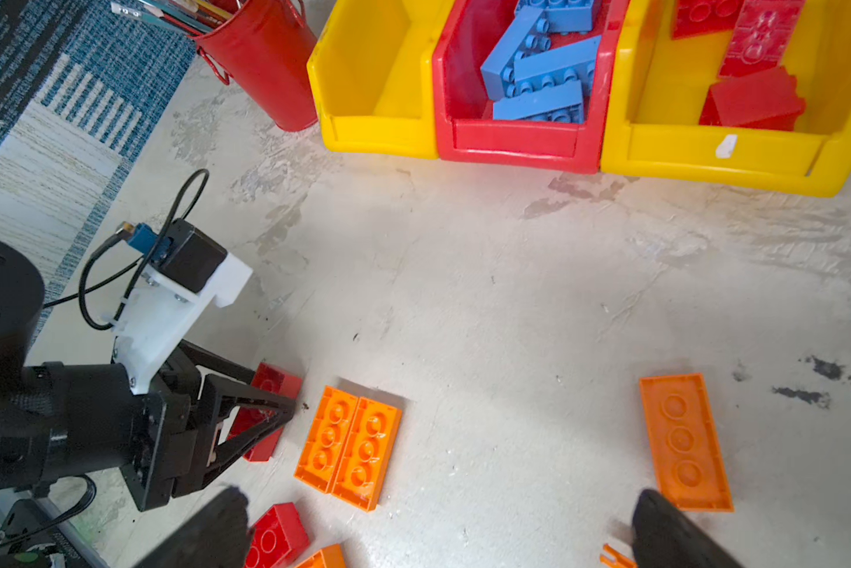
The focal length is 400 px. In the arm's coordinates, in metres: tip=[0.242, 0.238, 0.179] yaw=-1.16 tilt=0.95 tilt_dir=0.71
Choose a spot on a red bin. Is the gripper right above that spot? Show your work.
Red bin: at (517, 139)
Going straight down, the gripper lands at: (539, 499)
Gap right in the image ≈ 0.015 m (as if seen from straight overhead; perspective puts the point's pixel left of the landing spot)
Gap up in the image ≈ 0.214 m
Image right, in the arm's axes = (cos(yaw), sin(yaw)) = (cos(-1.16), sin(-1.16)) = (0.399, -0.917)
Image up, in the arm's axes = (-sin(yaw), cos(yaw)) = (0.917, 0.399)
Move = gap right · image right + gap up · image up = 0.015 · (0.399, -0.917) + 0.214 · (0.917, 0.399) = (0.202, 0.072) m
New position = tip + move = (0.242, 0.238) + (0.202, 0.072) = (0.444, 0.310) m
Length of the move = √(0.202² + 0.072²) = 0.214 m
Lined up (within 0.02 m)? 0.214 ≥ 0.02, so no
